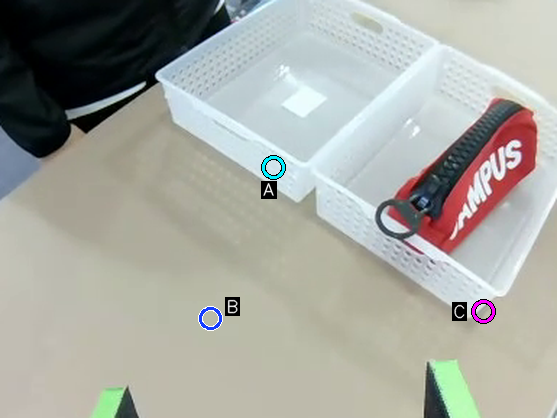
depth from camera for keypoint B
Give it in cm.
47.9 cm.
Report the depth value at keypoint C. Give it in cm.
49.6 cm.
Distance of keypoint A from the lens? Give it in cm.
53.9 cm.
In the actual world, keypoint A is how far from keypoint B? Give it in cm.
16.7 cm.
